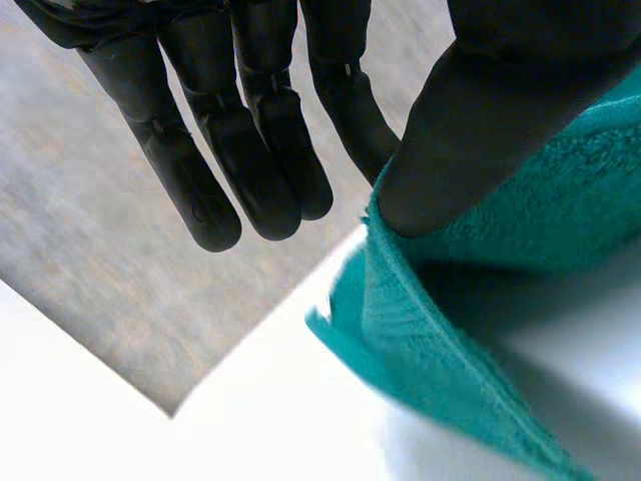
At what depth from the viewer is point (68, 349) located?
1.794ft

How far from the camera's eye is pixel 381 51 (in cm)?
60.6

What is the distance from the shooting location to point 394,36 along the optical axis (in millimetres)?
607

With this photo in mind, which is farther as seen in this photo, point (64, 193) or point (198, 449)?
point (64, 193)

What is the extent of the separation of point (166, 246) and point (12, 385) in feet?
0.80

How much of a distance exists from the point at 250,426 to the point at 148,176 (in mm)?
384

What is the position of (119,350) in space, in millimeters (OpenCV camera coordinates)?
(-306, 161, 592)

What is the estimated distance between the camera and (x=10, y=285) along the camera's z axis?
1.817ft

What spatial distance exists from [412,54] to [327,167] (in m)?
0.22

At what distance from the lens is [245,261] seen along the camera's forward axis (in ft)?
2.00

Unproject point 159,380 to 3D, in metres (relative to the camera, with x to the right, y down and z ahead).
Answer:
(-0.251, 0.212, 0.608)

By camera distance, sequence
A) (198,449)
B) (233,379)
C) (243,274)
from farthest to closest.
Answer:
1. (243,274)
2. (233,379)
3. (198,449)

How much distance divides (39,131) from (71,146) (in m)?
0.04

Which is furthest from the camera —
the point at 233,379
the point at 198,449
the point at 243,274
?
the point at 243,274

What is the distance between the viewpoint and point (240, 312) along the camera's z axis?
617mm

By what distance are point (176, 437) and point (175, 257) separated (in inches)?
9.79

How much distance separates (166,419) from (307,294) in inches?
11.37

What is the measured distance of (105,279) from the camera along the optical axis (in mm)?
576

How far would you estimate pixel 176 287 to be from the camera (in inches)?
23.44

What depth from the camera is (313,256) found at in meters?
0.63

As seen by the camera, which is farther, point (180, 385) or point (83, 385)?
point (180, 385)

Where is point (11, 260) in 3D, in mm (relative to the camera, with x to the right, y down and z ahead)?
(-439, 23, 551)
